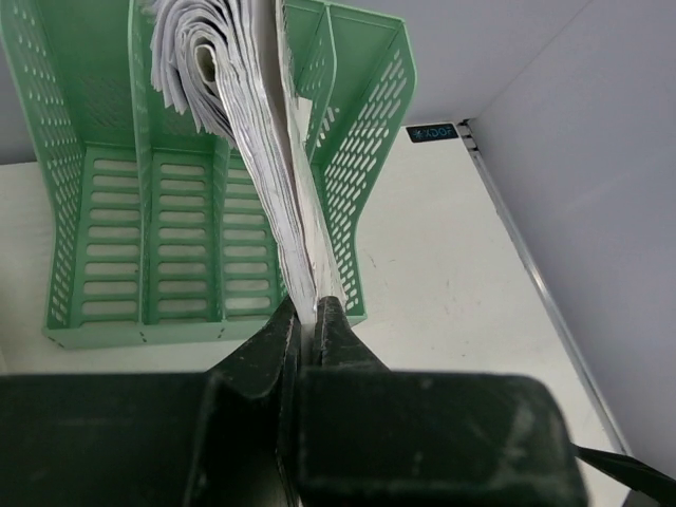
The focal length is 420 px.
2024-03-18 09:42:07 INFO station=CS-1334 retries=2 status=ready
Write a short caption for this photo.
A robot gripper holds a bundle of folded paper by a plastic organizer.
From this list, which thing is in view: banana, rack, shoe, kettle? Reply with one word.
Rack
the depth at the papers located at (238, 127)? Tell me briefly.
I'd estimate 4.5 inches.
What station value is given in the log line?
The station value is CS-1334.
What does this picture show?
It shows a dark gripper grasping some folded papers in front of a divided holder on a white surface.
